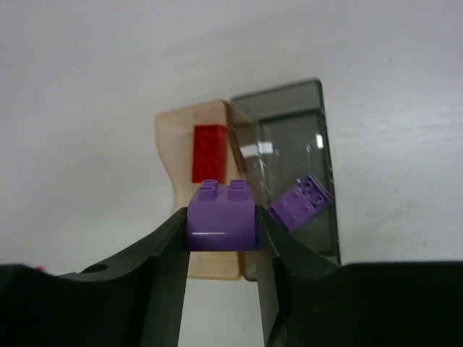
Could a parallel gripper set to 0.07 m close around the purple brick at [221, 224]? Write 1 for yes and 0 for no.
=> 1
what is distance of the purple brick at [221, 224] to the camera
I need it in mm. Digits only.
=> 127
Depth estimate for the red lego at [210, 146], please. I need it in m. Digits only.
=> 0.306
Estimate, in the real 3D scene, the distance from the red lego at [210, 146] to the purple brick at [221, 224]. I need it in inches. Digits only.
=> 7.4
